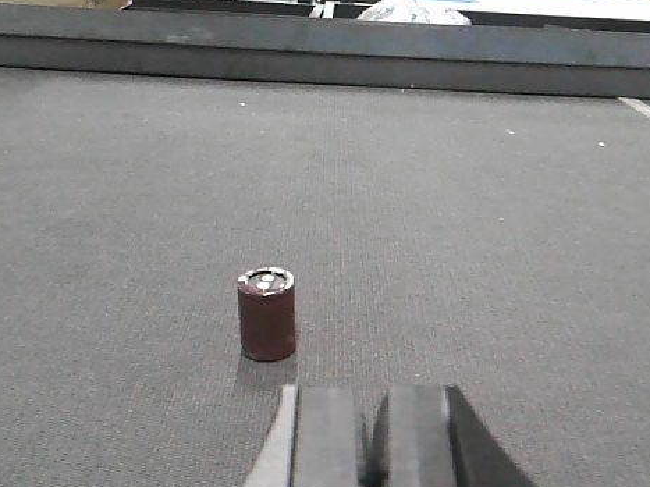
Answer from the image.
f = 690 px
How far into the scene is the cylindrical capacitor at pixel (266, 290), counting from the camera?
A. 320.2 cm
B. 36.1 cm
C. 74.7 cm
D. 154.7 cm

B. 36.1 cm

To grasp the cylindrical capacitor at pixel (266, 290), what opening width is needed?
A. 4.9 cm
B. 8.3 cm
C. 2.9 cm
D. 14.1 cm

C. 2.9 cm

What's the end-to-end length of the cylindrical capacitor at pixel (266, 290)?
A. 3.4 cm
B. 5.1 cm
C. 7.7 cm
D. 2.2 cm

B. 5.1 cm

